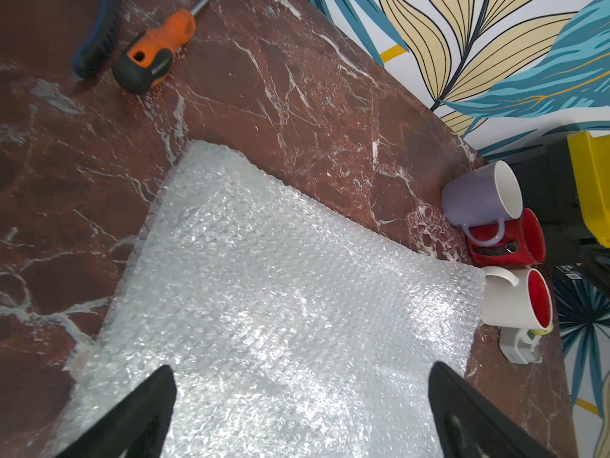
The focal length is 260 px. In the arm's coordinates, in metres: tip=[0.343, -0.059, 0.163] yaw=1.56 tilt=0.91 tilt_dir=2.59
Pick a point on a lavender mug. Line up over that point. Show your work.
Lavender mug: at (481, 197)
Going straight down, the gripper lands at: (207, 337)
Error right in the picture ~ 0.372 m
Error up in the picture ~ 0.169 m
Picture right, in the arm's axes = (cos(yaw), sin(yaw)) = (cos(1.56), sin(1.56)) = (0.011, 1.000)
Picture up, in the arm's axes = (-sin(yaw), cos(yaw)) = (-1.000, 0.011)
Move = error right * picture right + error up * picture up = 0.372 * (0.011, 1.000) + 0.169 * (-1.000, 0.011) = (-0.165, 0.374) m
Target = tip + move = (0.343, -0.059) + (-0.165, 0.374) = (0.178, 0.315) m
Length of the move = sqrt((-0.165)**2 + 0.374**2) = 0.409 m
Lined up before moving (within 0.02 m)? 0.409 >= 0.02, so no
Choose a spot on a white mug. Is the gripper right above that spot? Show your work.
White mug: at (517, 304)
Going straight down, the gripper lands at: (207, 337)
Error right in the picture ~ 0.428 m
Error up in the picture ~ 0.023 m
Picture right, in the arm's axes = (cos(yaw), sin(yaw)) = (cos(1.56), sin(1.56)) = (0.011, 1.000)
Picture up, in the arm's axes = (-sin(yaw), cos(yaw)) = (-1.000, 0.011)
Move = error right * picture right + error up * picture up = 0.428 * (0.011, 1.000) + 0.023 * (-1.000, 0.011) = (-0.018, 0.428) m
Target = tip + move = (0.343, -0.059) + (-0.018, 0.428) = (0.325, 0.369) m
Length of the move = sqrt((-0.018)**2 + 0.428**2) = 0.428 m
Lined up (within 0.02 m)? 0.428 >= 0.02, so no
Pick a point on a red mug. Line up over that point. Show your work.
Red mug: at (522, 247)
Going straight down, the gripper lands at: (207, 337)
Error right in the picture ~ 0.433 m
Error up in the picture ~ 0.101 m
Picture right, in the arm's axes = (cos(yaw), sin(yaw)) = (cos(1.56), sin(1.56)) = (0.011, 1.000)
Picture up, in the arm's axes = (-sin(yaw), cos(yaw)) = (-1.000, 0.011)
Move = error right * picture right + error up * picture up = 0.433 * (0.011, 1.000) + 0.101 * (-1.000, 0.011) = (-0.096, 0.434) m
Target = tip + move = (0.343, -0.059) + (-0.096, 0.434) = (0.247, 0.375) m
Length of the move = sqrt((-0.096)**2 + 0.434**2) = 0.444 m
Lined up before moving (within 0.02 m)? 0.444 >= 0.02, so no
